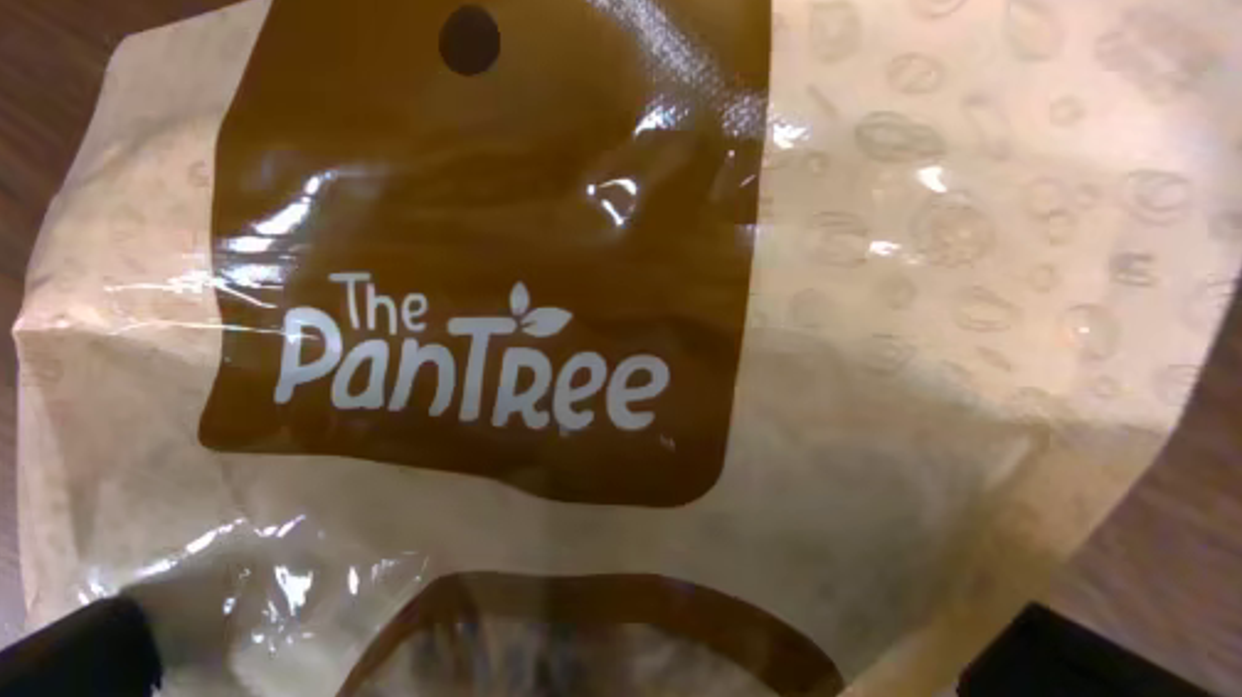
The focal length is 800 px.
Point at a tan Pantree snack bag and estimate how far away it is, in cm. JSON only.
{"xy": [634, 279], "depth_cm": 11.2}
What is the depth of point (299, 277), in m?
0.113
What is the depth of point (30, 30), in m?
0.135
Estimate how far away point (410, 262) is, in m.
0.113
